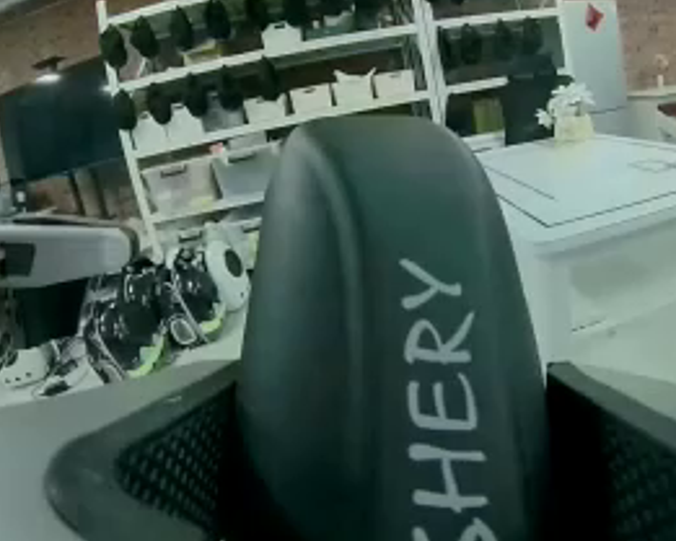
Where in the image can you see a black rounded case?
[389,449]

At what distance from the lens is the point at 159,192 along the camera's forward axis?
2.38m

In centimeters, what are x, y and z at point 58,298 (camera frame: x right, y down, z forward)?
(-19.3, 2.7, 25.5)

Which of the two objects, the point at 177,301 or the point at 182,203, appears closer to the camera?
the point at 177,301

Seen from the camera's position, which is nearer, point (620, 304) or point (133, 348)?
point (620, 304)

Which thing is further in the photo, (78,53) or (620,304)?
(78,53)

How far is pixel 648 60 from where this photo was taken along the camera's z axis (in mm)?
2576

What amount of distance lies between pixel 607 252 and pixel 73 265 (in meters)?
0.64

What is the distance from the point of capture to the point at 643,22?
2445mm

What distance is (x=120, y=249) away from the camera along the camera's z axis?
9.26 inches

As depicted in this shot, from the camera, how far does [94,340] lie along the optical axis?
173.4cm

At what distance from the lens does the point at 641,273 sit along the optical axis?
699 millimetres

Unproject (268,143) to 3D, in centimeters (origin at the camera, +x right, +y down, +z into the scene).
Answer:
(-43.9, -74.8, 228.6)

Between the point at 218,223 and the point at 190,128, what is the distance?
621 mm

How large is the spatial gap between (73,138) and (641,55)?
15.852 feet

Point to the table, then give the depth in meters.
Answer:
(643, 177), 0.610 meters

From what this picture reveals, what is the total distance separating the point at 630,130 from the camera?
2.50m

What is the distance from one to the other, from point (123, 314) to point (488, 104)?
250.0 cm

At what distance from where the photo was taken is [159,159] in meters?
2.56
